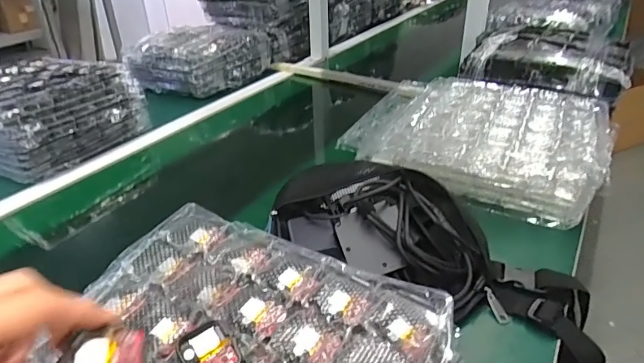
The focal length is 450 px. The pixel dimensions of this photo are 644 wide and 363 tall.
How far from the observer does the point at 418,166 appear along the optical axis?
673 mm

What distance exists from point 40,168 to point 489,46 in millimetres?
919

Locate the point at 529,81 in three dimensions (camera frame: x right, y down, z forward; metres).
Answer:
(0.425, -0.206, 0.928)

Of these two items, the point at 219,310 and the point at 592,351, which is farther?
the point at 592,351

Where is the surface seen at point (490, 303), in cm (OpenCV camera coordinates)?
(18.5, 13.4, 49.6)

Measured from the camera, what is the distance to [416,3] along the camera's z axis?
2.04 meters

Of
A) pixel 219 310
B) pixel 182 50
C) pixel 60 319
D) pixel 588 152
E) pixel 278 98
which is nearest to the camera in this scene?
pixel 60 319

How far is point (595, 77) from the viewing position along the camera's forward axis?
895mm

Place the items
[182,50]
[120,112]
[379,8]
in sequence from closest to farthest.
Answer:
1. [120,112]
2. [182,50]
3. [379,8]

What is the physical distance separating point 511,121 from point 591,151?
0.425 feet

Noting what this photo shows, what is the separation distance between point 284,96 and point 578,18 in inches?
32.75

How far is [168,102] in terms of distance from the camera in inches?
44.45

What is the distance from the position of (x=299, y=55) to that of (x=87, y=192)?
735mm

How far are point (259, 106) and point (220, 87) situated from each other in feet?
0.53

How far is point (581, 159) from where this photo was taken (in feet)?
1.92

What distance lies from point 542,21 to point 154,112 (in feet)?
3.46

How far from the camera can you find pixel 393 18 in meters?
1.87

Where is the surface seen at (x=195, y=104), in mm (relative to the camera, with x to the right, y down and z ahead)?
(-309, -187, 1107)

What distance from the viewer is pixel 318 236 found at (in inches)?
20.87

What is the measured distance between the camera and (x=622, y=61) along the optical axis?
0.93 m

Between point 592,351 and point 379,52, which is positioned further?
point 379,52

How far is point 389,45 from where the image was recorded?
6.089 feet

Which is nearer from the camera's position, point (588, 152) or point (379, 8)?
point (588, 152)
